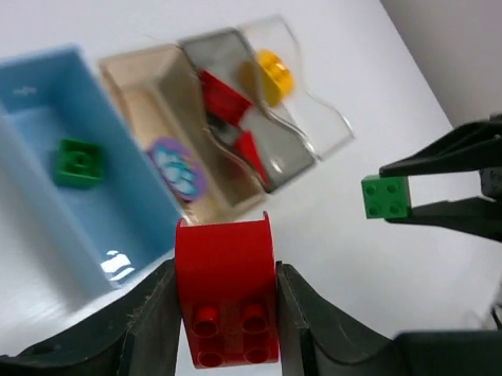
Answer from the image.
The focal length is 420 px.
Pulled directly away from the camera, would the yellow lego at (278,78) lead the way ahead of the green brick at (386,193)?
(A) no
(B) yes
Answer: B
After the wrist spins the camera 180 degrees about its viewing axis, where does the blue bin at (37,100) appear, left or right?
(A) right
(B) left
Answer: A
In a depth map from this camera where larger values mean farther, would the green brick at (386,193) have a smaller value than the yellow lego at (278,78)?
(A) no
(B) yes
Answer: B
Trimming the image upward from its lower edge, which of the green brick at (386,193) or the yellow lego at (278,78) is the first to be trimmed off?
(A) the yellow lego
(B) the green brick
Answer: B
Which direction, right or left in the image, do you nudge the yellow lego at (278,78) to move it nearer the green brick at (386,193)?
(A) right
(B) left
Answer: A
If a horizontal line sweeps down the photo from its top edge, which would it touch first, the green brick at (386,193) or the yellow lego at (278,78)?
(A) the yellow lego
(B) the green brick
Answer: A
